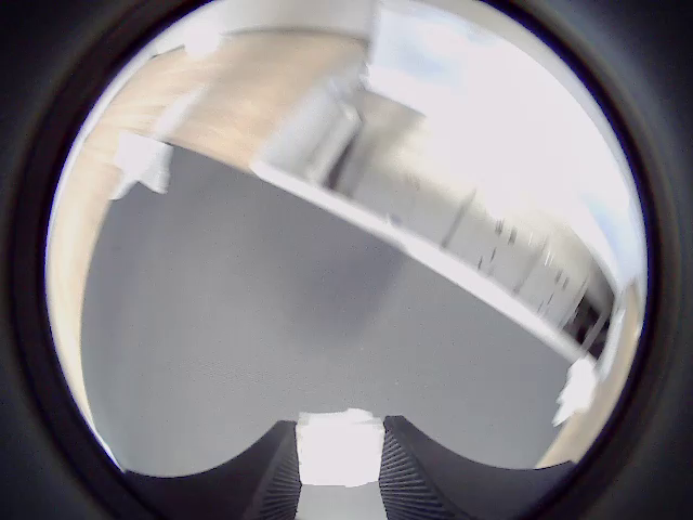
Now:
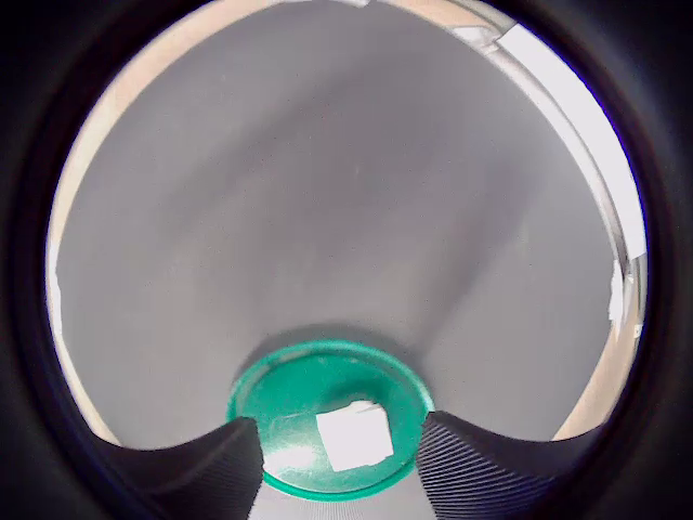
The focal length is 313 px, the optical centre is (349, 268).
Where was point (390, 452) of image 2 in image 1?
out of view
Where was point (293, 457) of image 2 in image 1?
out of view
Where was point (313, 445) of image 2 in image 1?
out of view
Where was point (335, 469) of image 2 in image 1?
out of view
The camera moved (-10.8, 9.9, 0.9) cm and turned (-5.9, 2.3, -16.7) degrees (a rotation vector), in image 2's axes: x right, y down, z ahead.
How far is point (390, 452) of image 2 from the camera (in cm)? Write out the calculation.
In image 1: out of view, so can't triangulate
Estimated depth ~ 10.7 cm
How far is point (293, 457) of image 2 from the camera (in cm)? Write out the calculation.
In image 1: out of view, so can't triangulate
Estimated depth ~ 10.2 cm
